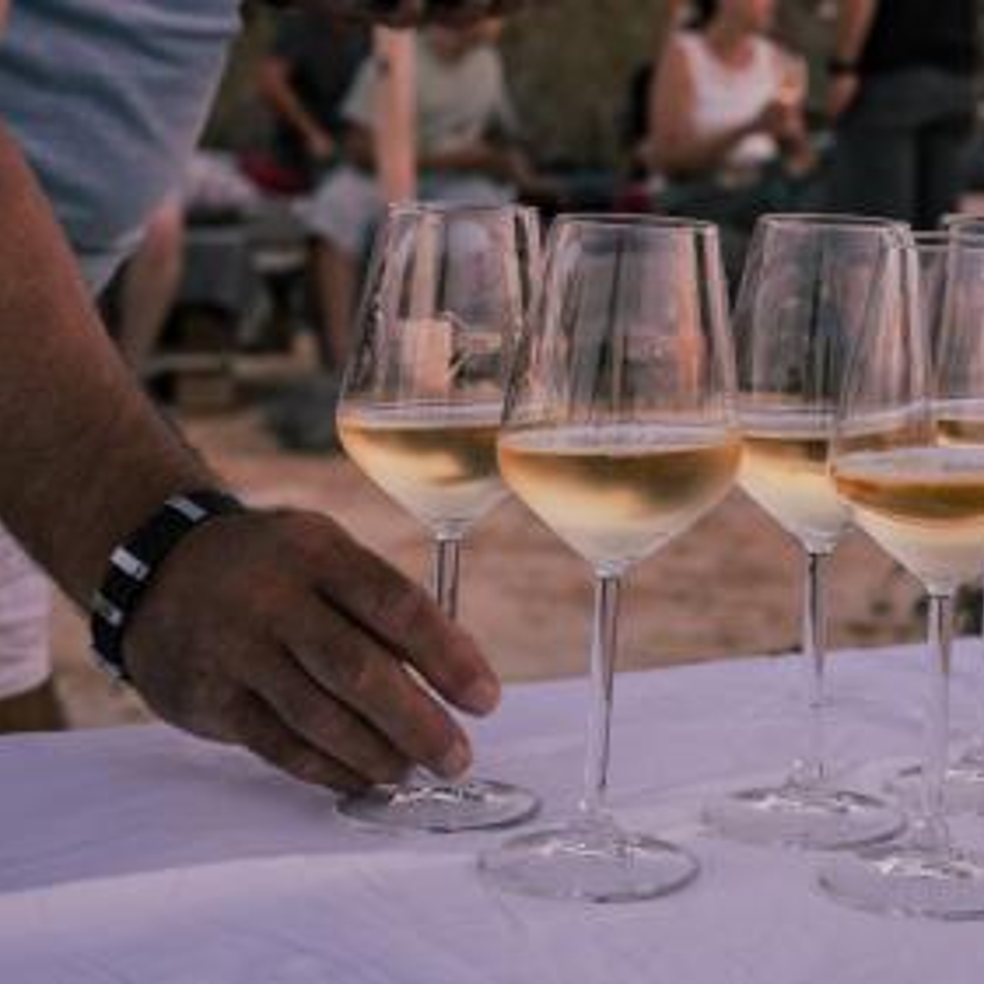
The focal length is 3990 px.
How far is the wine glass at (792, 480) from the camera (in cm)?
137.9
